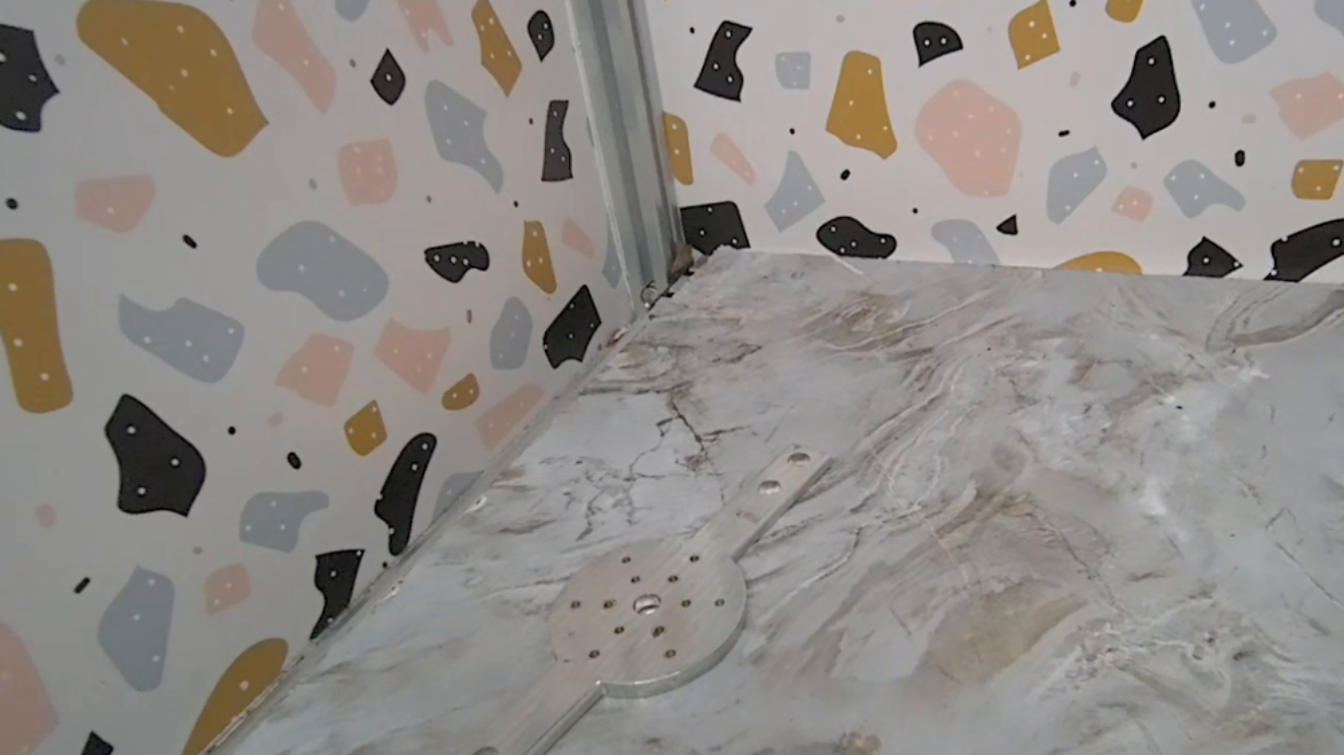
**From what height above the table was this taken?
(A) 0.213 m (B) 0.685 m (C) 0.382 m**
(A) 0.213 m

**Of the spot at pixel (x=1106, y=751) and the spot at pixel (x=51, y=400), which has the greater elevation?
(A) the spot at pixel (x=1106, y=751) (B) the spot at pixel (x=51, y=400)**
(B) the spot at pixel (x=51, y=400)

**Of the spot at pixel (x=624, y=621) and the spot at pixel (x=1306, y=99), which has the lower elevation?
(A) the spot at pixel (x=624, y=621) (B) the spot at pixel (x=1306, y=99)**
(A) the spot at pixel (x=624, y=621)

